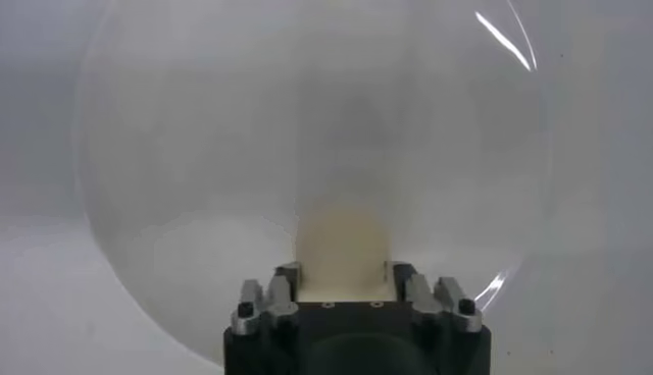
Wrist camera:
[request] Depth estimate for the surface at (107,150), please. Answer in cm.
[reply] ~20.9 cm
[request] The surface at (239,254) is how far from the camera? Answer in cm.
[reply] ~23.1 cm
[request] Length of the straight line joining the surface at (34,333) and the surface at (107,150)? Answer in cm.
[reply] ~12.7 cm
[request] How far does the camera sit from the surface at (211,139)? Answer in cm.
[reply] ~22.0 cm
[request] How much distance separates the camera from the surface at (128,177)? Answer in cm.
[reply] ~21.2 cm
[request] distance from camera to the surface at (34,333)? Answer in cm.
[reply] ~21.3 cm
